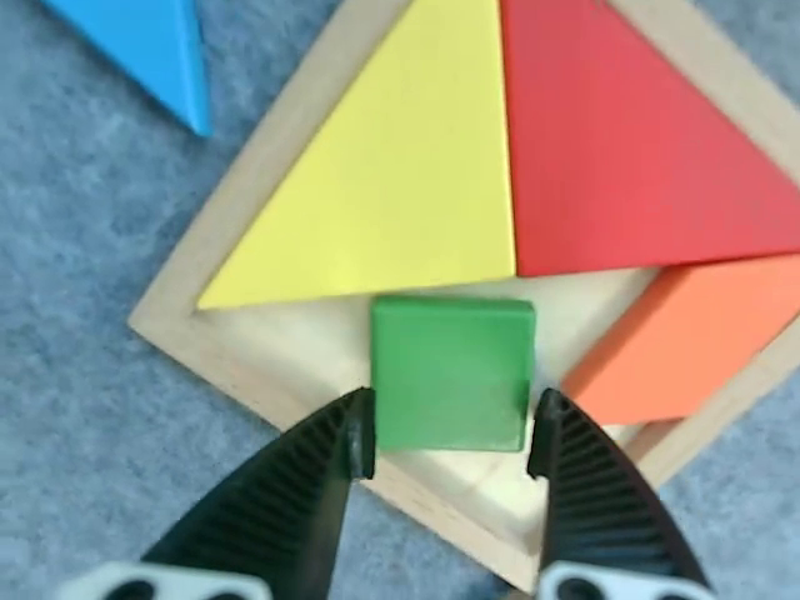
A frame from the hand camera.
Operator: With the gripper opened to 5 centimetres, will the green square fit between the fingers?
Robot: Yep
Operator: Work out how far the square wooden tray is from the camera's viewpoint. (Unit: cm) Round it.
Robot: 13 centimetres
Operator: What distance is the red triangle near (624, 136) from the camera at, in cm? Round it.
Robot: 11 centimetres
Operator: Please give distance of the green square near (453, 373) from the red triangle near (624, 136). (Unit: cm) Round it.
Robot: 6 centimetres
